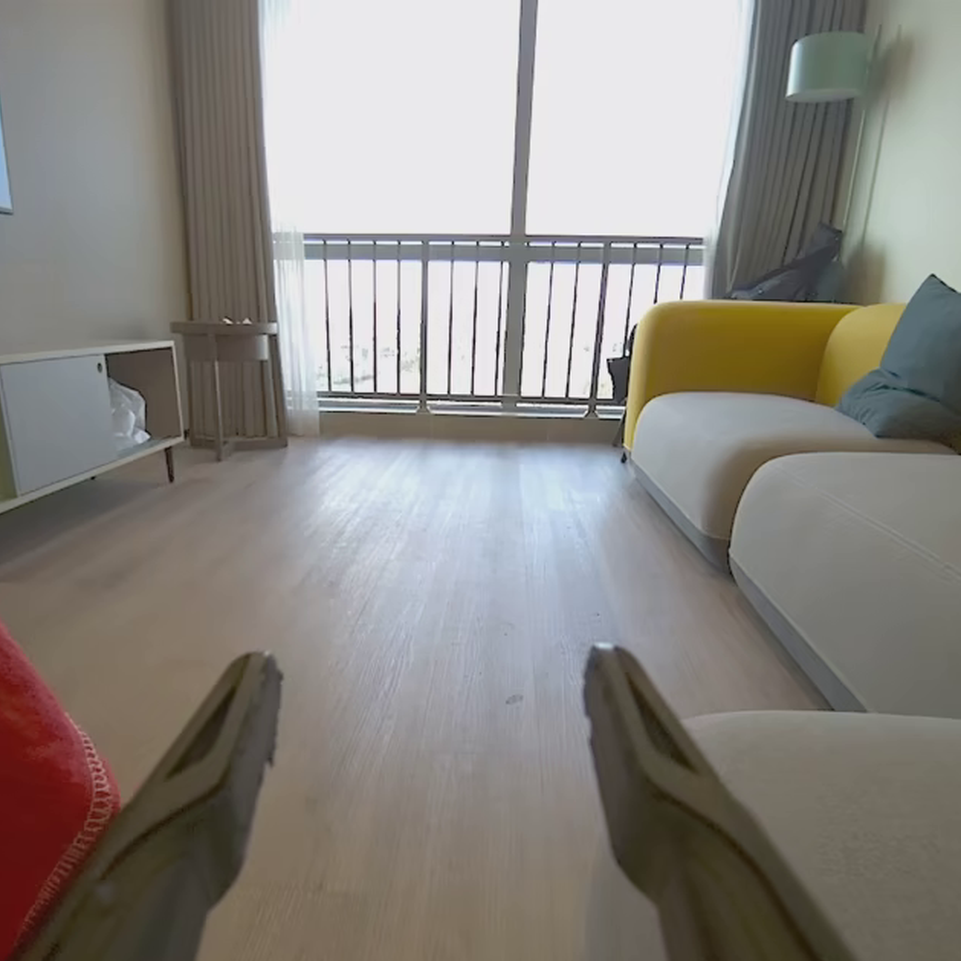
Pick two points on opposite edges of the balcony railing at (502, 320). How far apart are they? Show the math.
Real size ≈ 80.0 cm
Edge pixels: (502, 404), (504, 236)
Apparent size = sqrt((504 - 502)^2 + (404 - 236)^2) = 168 px
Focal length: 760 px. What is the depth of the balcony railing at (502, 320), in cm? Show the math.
Depth = focal length * real size / apparent size = 760 * 80.0 / 168 = 361.9 cm
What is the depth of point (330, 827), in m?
0.944
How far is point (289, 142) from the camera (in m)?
3.428
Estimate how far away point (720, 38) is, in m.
3.301
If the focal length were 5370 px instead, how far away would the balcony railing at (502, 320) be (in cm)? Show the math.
Depth = focal length * real size / apparent size = 5370 * 80.0 / 168 = 2557.1 cm
